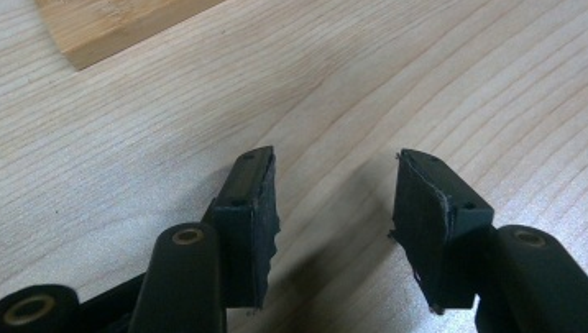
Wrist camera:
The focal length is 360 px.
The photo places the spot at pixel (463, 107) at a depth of 12.1 centimeters.
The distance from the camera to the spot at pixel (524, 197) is 11.1 centimeters.
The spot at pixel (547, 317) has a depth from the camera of 4.9 centimeters.
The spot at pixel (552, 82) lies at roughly 12.5 centimeters from the camera.
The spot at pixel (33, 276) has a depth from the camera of 10.1 centimeters.
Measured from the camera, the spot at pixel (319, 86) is 12.2 centimeters away.
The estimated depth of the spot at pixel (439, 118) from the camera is 11.9 centimeters.
